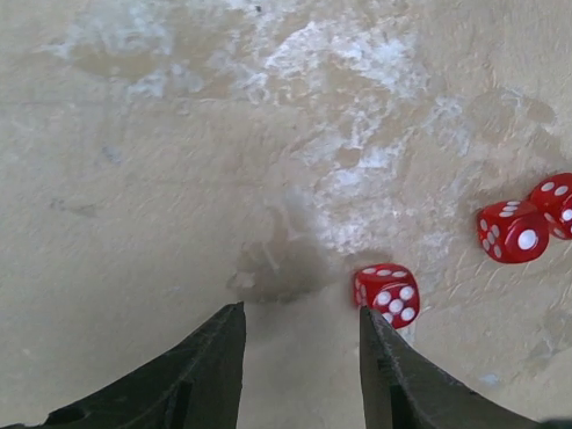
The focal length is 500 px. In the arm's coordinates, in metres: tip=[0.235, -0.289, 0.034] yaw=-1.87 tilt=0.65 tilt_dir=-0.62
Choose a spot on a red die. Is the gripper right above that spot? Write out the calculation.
Red die: pixel (567, 198)
Where the gripper would land: (288, 291)
Error right in the picture: about 0.092 m
Error up in the picture: about 0.031 m
Picture right, in the arm's axes = (cos(yaw), sin(yaw)) = (cos(-1.87), sin(-1.87)) = (-0.295, -0.956)
Picture up, in the arm's axes = (-sin(yaw), cos(yaw)) = (0.956, -0.295)
Move = error right * picture right + error up * picture up = 0.092 * (-0.295, -0.956) + 0.031 * (0.956, -0.295) = (0.002, -0.097) m
New position = tip + move = (0.235, -0.289) + (0.002, -0.097) = (0.237, -0.386) m
Distance to move = sqrt(0.002^2 + (-0.097)^2) = 0.097 m
Lined up (within 0.02 m)? 0.097 >= 0.02, so no
